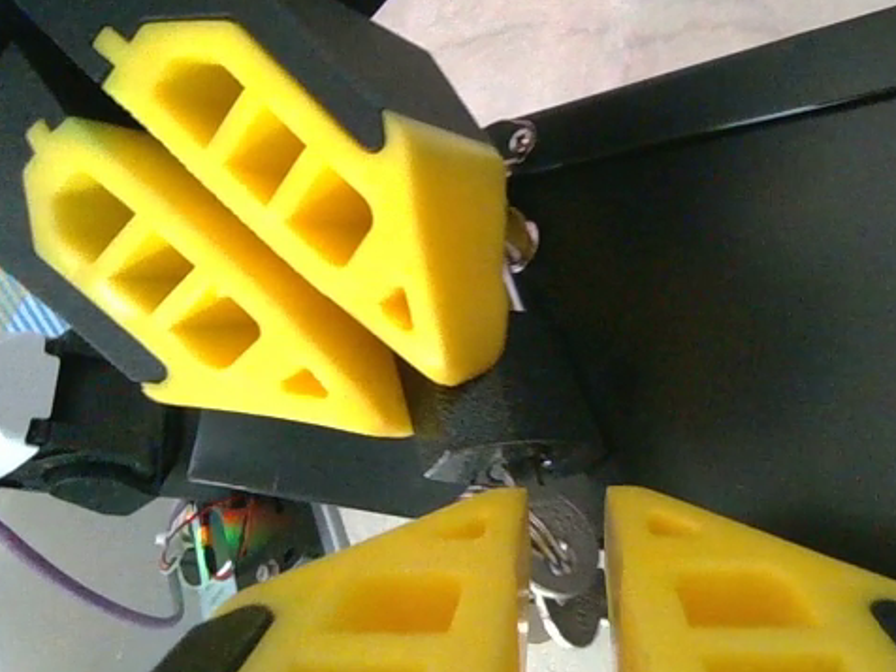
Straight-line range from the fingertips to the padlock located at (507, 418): 18mm.
